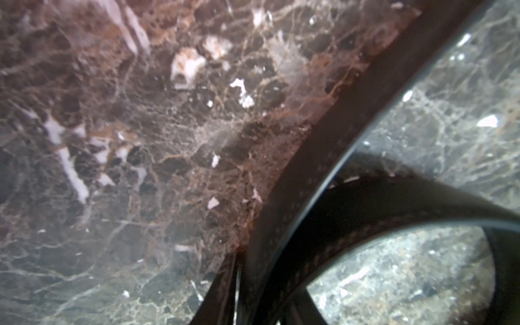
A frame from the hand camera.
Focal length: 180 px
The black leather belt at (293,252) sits 4 cm from the gripper's fingertips.
